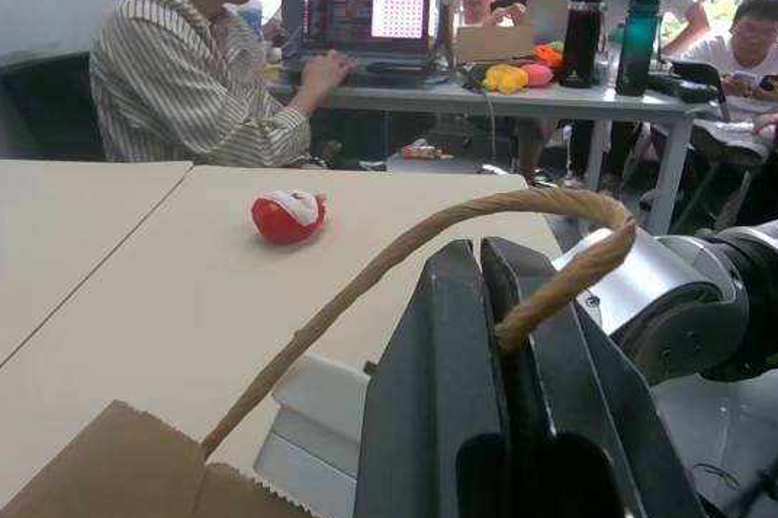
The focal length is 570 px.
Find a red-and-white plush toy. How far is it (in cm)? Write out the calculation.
Pixel: (288, 215)
Endpoints: (253, 216), (324, 216)
Span in pixels = 324 - 253 = 71 px
Real span ≈ 6.5 cm
Distance from the camera = focal length × real span / span in pixels = 570 × 6.5 / 71 = 52.2 cm
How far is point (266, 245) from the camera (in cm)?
52.0
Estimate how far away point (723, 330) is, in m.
0.25
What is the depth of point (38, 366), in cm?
35.9
